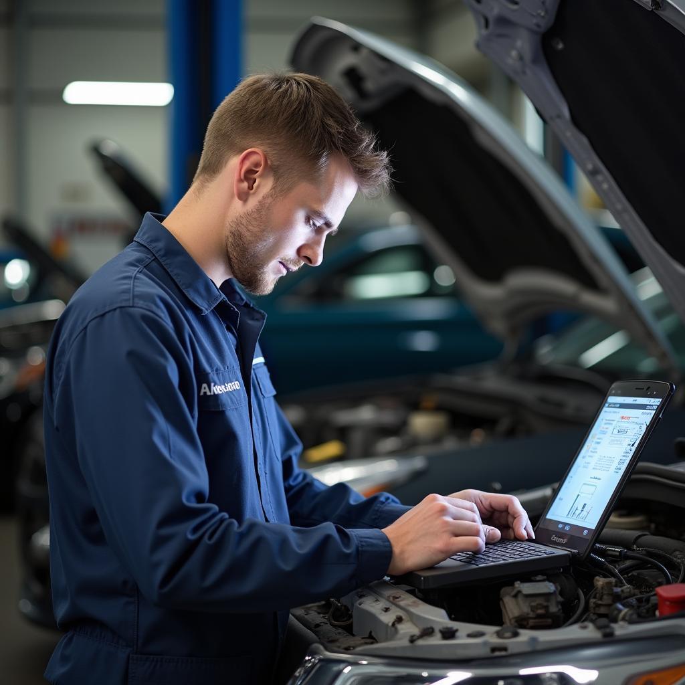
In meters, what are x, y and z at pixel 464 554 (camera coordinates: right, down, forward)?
(0.19, 0.32, 1.42)

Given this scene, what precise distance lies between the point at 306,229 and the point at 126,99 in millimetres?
11711

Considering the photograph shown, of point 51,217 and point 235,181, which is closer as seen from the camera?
point 235,181

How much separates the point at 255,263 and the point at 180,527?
0.43 meters

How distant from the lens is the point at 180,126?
13.4 ft

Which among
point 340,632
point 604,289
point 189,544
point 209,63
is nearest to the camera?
point 189,544

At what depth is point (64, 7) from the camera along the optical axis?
1194cm

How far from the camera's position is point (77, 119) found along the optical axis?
12359 mm

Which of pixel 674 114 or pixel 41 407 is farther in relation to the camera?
pixel 41 407

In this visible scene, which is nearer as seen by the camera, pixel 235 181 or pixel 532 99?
pixel 235 181

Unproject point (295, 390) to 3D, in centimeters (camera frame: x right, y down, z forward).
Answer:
(-28, 28, 546)

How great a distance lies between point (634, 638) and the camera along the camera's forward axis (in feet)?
4.09

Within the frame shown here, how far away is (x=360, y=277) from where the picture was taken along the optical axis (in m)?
5.68

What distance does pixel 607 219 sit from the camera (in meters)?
5.85

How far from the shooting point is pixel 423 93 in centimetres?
276

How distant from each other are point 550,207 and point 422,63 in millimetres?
557

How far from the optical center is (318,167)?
1378 mm

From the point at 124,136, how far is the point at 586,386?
1042 cm

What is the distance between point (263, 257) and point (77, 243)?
1159cm

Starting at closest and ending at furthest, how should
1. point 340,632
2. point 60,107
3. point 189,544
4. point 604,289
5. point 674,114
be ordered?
point 189,544 < point 340,632 < point 674,114 < point 604,289 < point 60,107

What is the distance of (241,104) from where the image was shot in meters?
1.40

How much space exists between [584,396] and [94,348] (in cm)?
228

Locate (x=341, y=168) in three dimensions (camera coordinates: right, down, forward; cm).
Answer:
(0, -26, 141)
